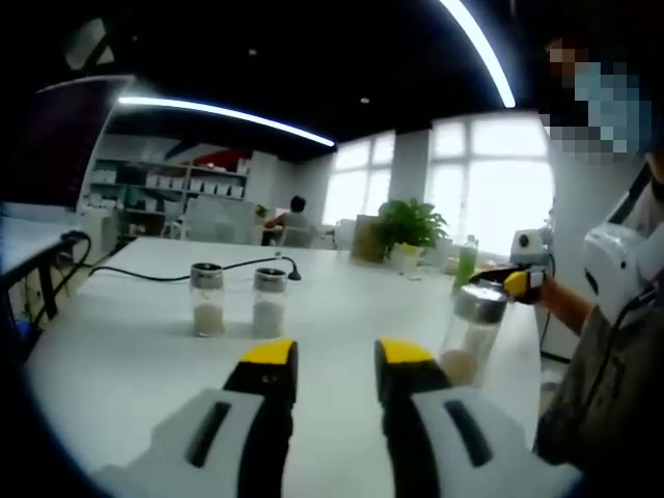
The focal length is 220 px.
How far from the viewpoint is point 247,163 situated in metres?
4.549

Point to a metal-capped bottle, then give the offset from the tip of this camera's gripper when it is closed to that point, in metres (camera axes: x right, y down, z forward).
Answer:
[472,334], offset (0.132, 0.033, 0.039)

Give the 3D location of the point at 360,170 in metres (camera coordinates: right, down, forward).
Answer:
(0.453, -1.388, 3.790)

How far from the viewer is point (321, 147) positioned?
4.770 meters

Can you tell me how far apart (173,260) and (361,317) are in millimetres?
553

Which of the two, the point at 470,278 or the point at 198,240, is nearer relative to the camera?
the point at 470,278

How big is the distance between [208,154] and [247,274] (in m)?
4.915

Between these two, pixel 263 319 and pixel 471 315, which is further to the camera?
pixel 263 319

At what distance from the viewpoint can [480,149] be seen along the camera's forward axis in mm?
2070

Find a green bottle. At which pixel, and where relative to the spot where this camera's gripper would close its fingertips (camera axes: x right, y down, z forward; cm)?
[464,265], offset (44.7, 1.3, 53.1)

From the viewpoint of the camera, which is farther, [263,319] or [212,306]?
[263,319]

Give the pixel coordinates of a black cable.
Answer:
(161, 279)

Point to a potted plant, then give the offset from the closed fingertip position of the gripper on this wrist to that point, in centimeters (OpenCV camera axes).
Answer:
(410, 229), offset (36.7, -13.3, 89.4)

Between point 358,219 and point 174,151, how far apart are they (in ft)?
15.724

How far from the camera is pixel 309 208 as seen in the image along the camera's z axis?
494.6cm

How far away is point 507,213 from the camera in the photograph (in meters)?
1.838

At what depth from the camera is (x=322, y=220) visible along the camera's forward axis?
14.884ft

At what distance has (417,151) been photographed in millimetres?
2807

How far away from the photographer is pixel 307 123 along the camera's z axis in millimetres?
3838

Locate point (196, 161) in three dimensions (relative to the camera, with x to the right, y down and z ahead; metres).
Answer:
(-3.138, -1.924, 3.897)

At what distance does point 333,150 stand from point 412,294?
4457 millimetres
